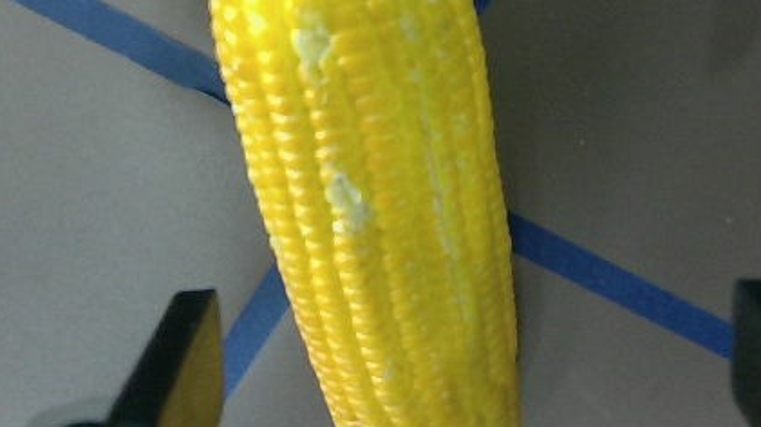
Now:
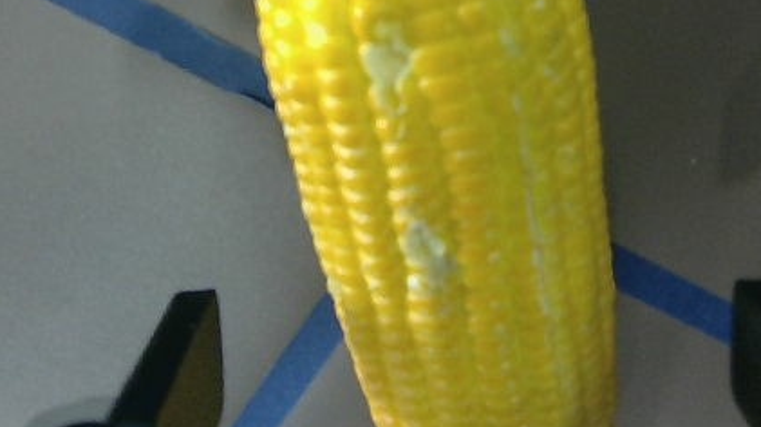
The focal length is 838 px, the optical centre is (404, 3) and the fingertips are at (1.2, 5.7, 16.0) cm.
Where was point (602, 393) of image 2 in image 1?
[502, 331]
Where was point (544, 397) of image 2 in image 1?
[449, 327]
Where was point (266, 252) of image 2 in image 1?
[220, 230]
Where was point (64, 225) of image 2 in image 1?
[42, 208]
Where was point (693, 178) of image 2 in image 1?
[581, 156]
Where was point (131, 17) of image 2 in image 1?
[103, 24]
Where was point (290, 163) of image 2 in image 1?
[238, 138]
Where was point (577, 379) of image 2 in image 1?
[477, 312]
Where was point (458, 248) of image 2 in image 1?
[373, 196]
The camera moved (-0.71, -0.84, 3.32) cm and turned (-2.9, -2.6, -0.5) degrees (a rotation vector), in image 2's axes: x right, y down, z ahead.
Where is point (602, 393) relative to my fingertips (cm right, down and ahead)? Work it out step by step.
In image 1: (502, 331)
Lens distortion: small
Without the rotation = (502, 331) rotated by (2.9, 2.6, 0.5) degrees = (536, 286)
Shift in y = 286 - 393 = -107 px
Pixels from centre = 286 - 3 = 283 px
Depth = (focal length × move down - pixels from centre × move ahead) / shift = (838 × (-0.84) - 283 × 3.32) / (-107) = (-703.92 - 939.56) / (-107) = -1643.48 / (-107) = 15.4 cm
Right of the camera = (x - centre x) × depth / focal length = (602 - 404) × 15.4 / 838 = 3.6 cm
Down from the camera = (y - centre y) × depth / focal length = (393 - 3) × 15.4 / 838 = 7.2 cm
Offset = (right, down, depth) - fingertips = (3.6, 7.2, 15.4) - (1.2, 5.7, 16.0) = (2.4, 1.5, -0.6) cm
Between the fingers? maybe
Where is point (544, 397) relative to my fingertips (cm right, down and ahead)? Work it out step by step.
In image 1: (449, 327)
Lens distortion: small
Without the rotation = (449, 327) rotated by (2.9, 2.6, 0.5) degrees = (483, 281)
Shift in y = 281 - 397 = -116 px
Pixels from centre = 281 - 3 = 278 px
Depth = (focal length × move down - pixels from centre × move ahead) / shift = (838 × (-0.84) - 278 × 3.32) / (-116) = (-703.92 - 922.96) / (-116) = -1626.88 / (-116) = 14.0 cm
Right of the camera = (x - centre x) × depth / focal length = (544 - 404) × 14.0 / 838 = 2.3 cm
Down from the camera = (y - centre y) × depth / focal length = (397 - 3) × 14.0 / 838 = 6.6 cm
Offset = (right, down, depth) - fingertips = (2.3, 6.6, 14.0) - (1.2, 5.7, 16.0) = (1.1, 0.9, -2.0) cm
Between the fingers? yes
